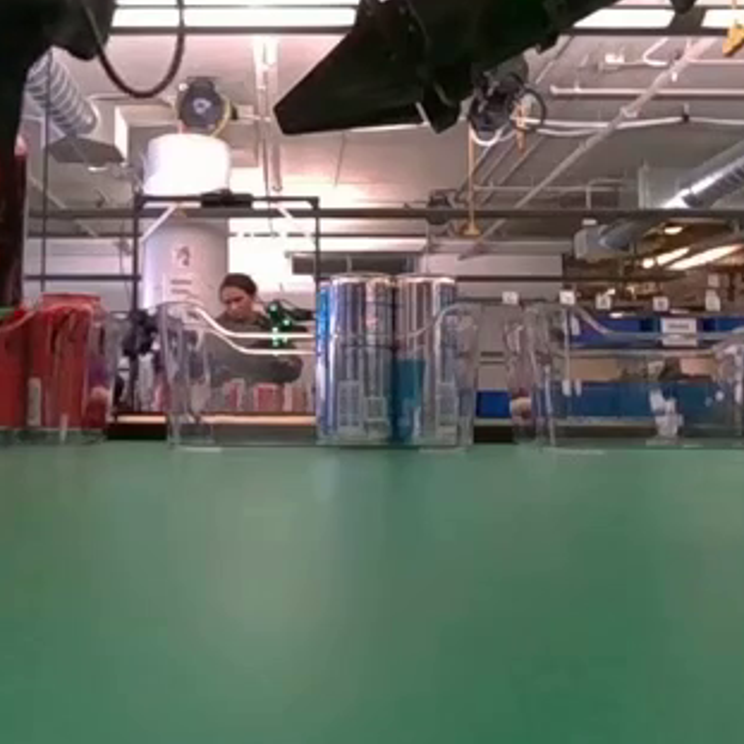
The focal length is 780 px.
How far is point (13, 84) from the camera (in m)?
0.468
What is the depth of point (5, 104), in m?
0.467
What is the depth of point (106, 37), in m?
0.520
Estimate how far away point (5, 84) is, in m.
0.467
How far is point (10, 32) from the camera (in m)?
0.447
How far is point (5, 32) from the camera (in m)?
0.445
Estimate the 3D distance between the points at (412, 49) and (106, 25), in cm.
24.6
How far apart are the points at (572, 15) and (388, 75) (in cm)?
9.4
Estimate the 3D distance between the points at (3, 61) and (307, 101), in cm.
19.6
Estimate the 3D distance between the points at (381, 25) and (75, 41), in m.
0.264
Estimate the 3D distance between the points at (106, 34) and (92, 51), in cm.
3.2
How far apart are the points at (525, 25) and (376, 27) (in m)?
0.071
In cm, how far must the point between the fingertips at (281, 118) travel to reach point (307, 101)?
2.2
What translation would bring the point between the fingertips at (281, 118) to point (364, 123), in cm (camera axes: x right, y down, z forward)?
4.5, 0.1, 0.6
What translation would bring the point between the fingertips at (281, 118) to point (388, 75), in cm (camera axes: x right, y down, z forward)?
5.2, -1.1, -3.8
